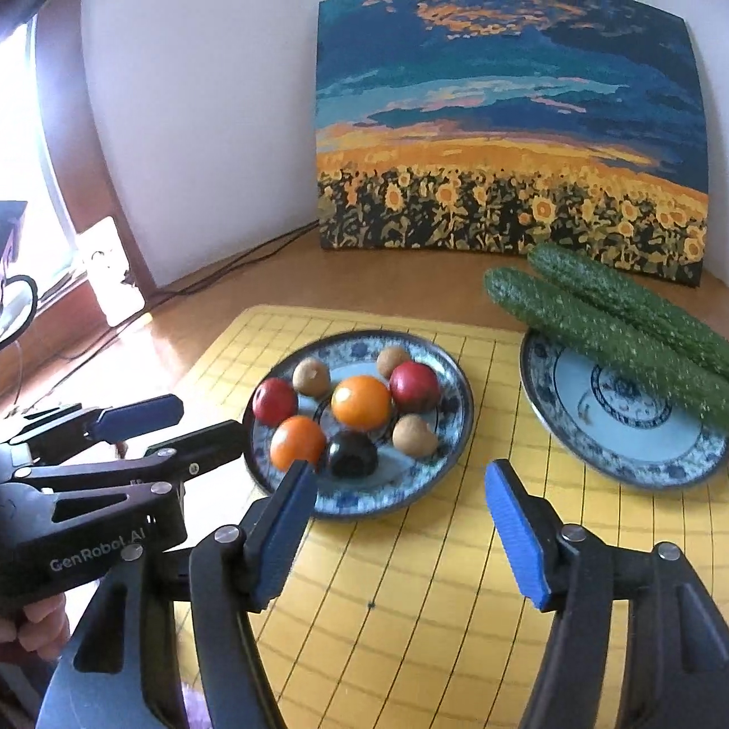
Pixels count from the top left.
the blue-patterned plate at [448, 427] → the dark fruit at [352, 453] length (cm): 6.0
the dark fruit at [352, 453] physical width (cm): 2.7
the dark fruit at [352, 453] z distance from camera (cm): 17.4
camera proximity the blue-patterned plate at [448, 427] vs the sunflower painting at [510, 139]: blue-patterned plate
